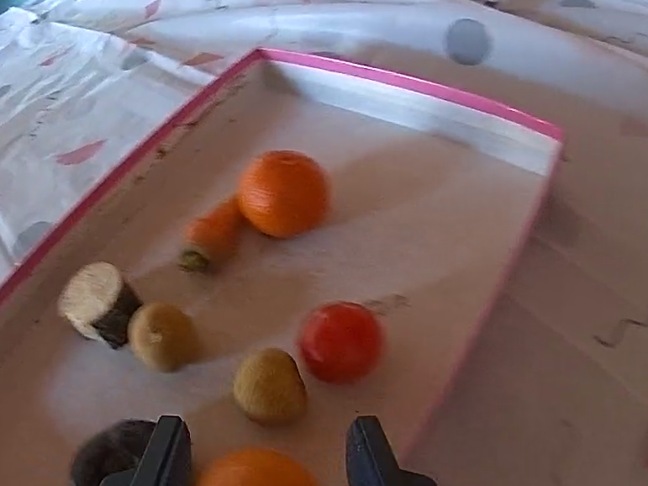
**How far are the red fruit seen at (341,336) and the dark wrinkled fruit seen at (117,450) from each other? Reply in plain English.**
roughly 3.5 inches

**Which is the far one, the dark wrinkled fruit seen at (117,450) or the pink-rimmed shallow tray seen at (439,176)? Reply in plain English.**
It would be the pink-rimmed shallow tray.

**Would a ruler show the red fruit seen at (341,336) as wider than 0.49 inches? Yes or no?**
yes

